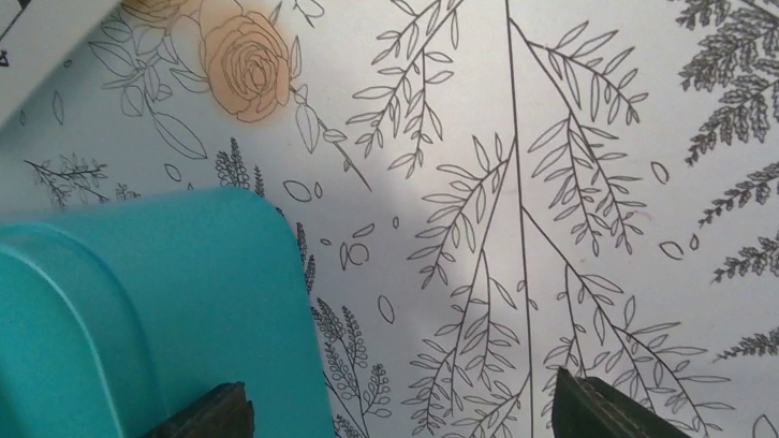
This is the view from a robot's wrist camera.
- What is the current distance between the fingertips and the board at pixel [16, 22], in inches? A rough figure will do. Tell me briefly.
- Approximately 6 in.
